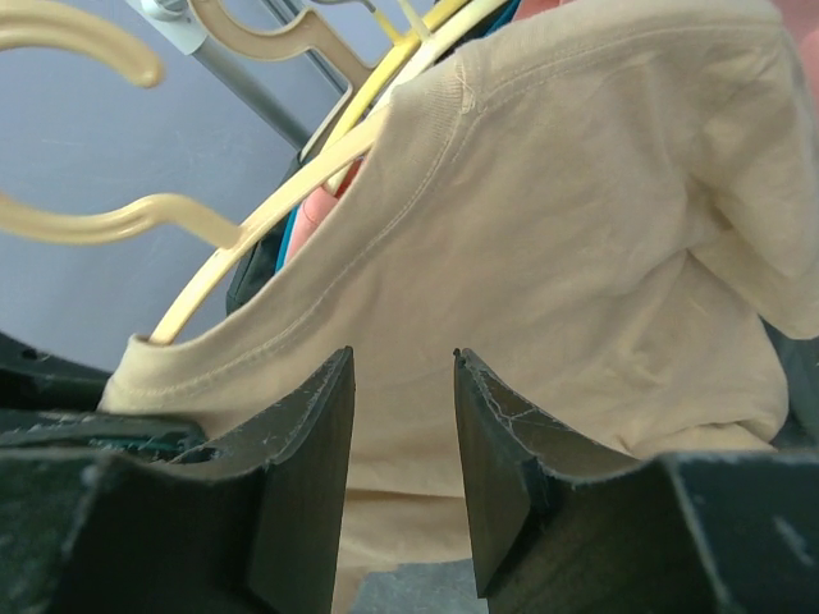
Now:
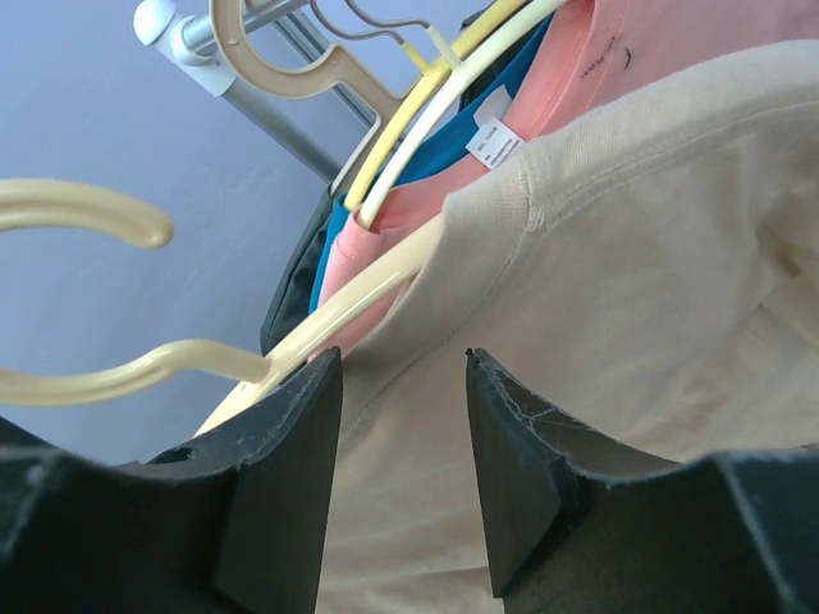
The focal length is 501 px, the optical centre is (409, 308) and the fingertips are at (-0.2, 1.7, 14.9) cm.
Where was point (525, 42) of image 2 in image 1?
[495, 20]
